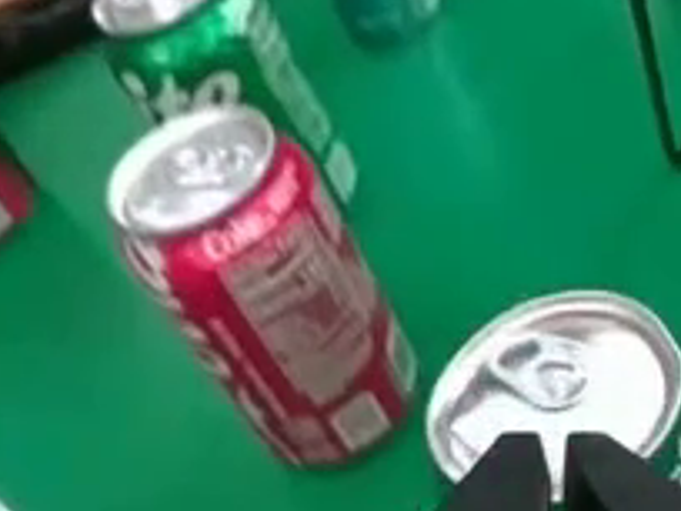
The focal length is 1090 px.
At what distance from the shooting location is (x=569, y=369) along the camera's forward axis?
0.735 feet

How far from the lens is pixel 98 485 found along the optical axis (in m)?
0.431

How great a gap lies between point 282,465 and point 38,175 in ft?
0.915

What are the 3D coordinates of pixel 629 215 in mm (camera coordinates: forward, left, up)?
(421, -115, 16)

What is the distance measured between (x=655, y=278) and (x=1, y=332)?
30.3 centimetres

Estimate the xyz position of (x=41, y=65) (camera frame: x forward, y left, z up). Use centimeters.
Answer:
(69.9, 18.1, 11.6)

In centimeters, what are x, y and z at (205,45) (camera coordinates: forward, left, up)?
(40.5, 4.7, 7.6)

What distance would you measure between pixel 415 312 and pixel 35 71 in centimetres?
36.7

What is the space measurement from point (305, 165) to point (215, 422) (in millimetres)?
138

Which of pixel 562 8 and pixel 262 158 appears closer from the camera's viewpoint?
pixel 262 158

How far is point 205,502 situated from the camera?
404 millimetres

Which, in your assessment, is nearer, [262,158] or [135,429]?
[262,158]

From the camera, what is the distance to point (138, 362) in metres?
0.472

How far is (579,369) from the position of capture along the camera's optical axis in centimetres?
22.3

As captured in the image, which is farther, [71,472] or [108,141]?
[108,141]

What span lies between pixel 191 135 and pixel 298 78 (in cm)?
10.5

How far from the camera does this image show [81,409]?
1.528 feet

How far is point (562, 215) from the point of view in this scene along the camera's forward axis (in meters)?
0.436

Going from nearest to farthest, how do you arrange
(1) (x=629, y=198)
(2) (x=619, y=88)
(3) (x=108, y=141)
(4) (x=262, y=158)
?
(4) (x=262, y=158)
(1) (x=629, y=198)
(2) (x=619, y=88)
(3) (x=108, y=141)

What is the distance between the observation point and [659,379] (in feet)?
0.711

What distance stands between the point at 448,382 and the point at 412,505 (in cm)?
14.3

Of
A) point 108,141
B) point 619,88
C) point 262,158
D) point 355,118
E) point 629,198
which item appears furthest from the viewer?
point 108,141

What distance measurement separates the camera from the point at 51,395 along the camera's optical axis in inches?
18.84
